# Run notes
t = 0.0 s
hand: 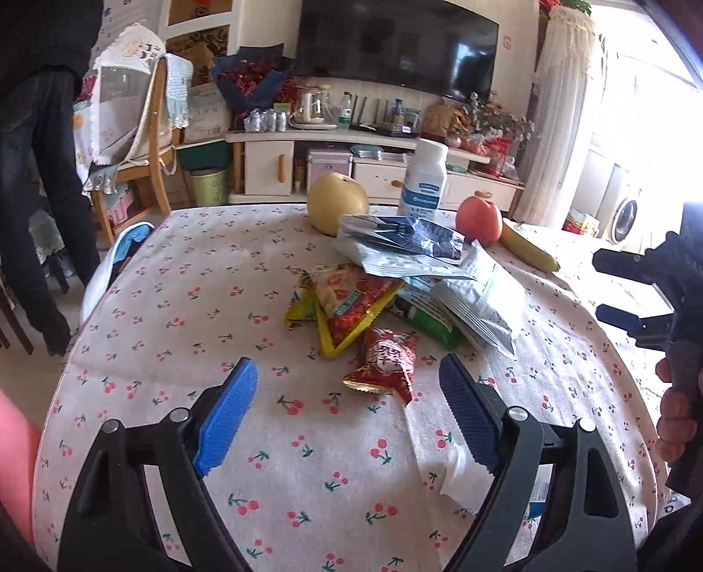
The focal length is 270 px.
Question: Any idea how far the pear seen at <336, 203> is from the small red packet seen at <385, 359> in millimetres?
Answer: 203

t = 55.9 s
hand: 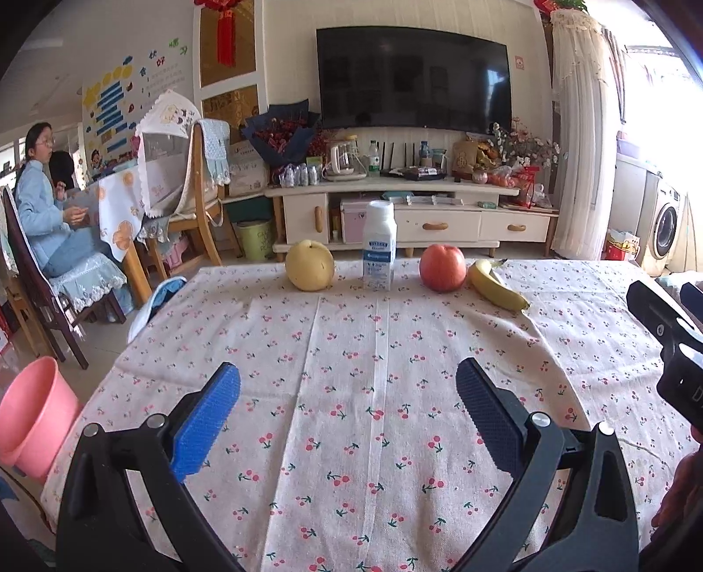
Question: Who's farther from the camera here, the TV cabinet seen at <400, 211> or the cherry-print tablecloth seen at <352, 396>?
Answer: TV cabinet

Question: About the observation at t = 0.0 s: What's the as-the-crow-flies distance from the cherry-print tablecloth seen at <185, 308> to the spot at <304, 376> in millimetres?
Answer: 133

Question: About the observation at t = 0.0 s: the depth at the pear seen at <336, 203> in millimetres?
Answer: 306

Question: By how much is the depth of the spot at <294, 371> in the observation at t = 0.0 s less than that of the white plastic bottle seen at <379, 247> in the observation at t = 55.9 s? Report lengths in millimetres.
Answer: 204

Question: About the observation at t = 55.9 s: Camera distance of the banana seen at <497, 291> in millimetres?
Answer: 364

